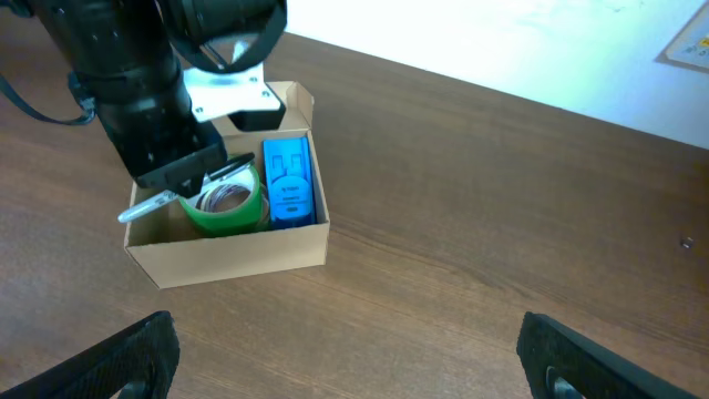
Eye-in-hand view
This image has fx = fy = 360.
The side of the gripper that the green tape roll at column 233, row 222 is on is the left.
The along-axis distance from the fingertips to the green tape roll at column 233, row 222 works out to 10.9 in.
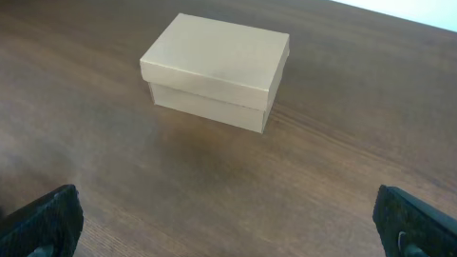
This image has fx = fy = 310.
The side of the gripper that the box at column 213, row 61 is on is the left.
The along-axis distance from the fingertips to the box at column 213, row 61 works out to 14.0 in.
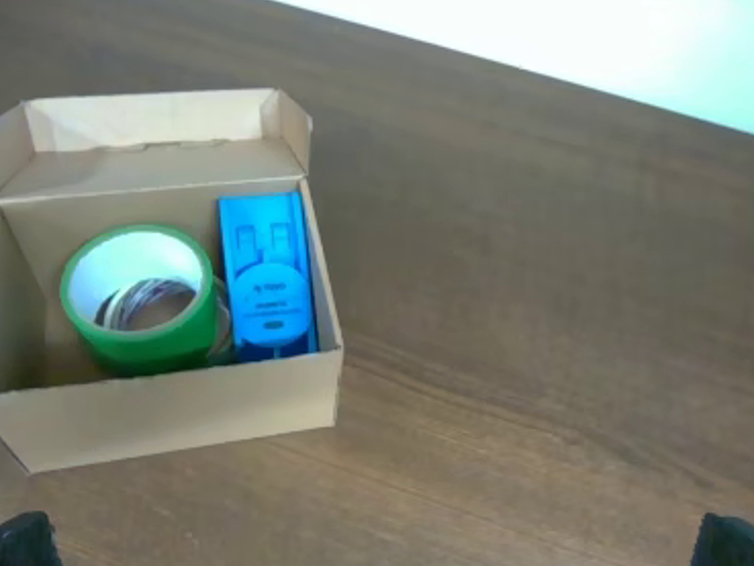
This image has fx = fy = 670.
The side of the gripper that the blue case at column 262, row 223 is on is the left.
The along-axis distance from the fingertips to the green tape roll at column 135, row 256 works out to 13.5 in.
